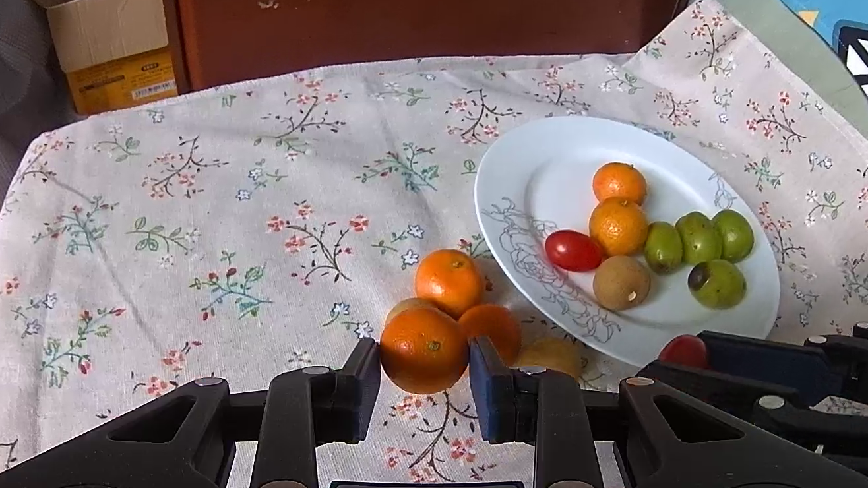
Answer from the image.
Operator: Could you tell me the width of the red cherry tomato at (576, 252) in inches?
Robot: Something like 0.8 inches.
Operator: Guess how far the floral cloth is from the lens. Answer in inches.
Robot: 9.9 inches, roughly.
